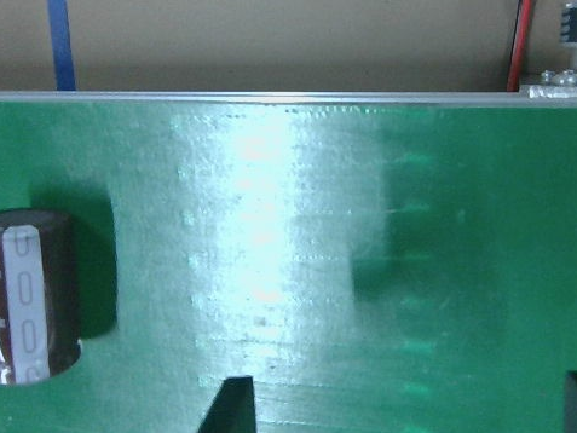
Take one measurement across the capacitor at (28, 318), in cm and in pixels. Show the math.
Physical size ≈ 5.9 cm
Endpoints: (20, 209), (33, 381)
Size in pixels = √((33 - 20)² + (381 - 209)²) = 172 px
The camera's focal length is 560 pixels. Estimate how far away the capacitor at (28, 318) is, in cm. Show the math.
Distance from the camera = focal length × physical size / size in pixels = 560 × 5.9 / 172 = 19.2 cm
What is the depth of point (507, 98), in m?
0.15
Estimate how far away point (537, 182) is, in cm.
15.8
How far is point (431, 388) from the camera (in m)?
0.18
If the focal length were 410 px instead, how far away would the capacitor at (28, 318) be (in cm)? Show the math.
Distance from the camera = focal length × physical size / size in pixels = 410 × 5.9 / 172 = 14.1 cm
